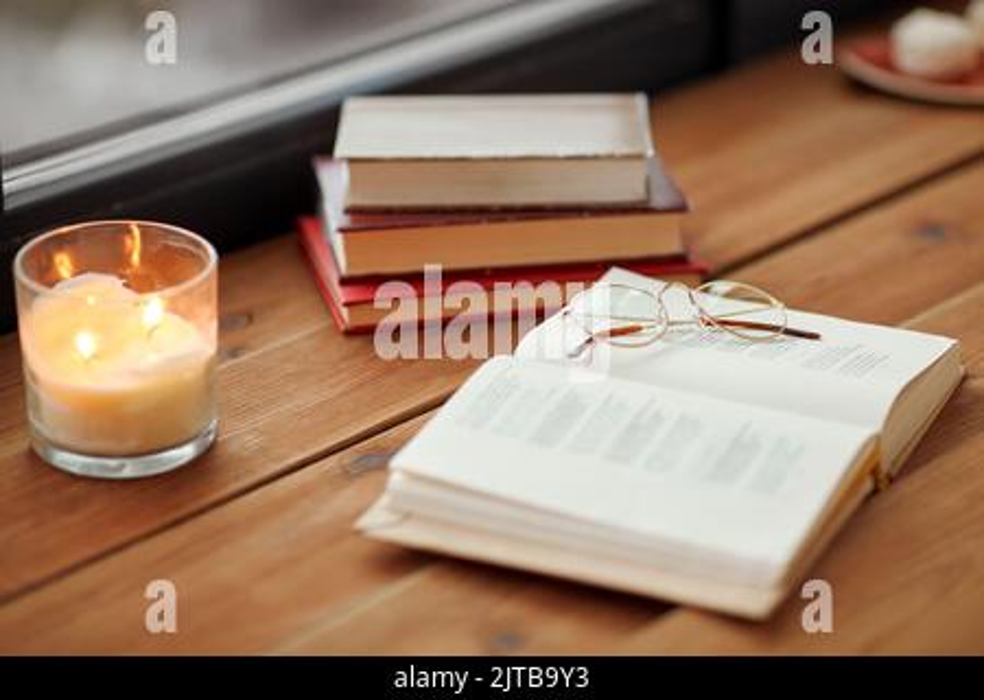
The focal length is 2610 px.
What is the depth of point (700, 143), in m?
1.528
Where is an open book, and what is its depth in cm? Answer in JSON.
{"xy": [670, 458], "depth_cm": 111.1}
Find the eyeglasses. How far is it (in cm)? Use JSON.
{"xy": [654, 320], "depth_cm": 122.1}
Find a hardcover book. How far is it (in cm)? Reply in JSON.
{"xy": [495, 152], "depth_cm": 128.3}
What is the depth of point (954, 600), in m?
1.084
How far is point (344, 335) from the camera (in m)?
1.288
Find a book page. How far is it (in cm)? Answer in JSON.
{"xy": [637, 458], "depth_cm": 111.0}
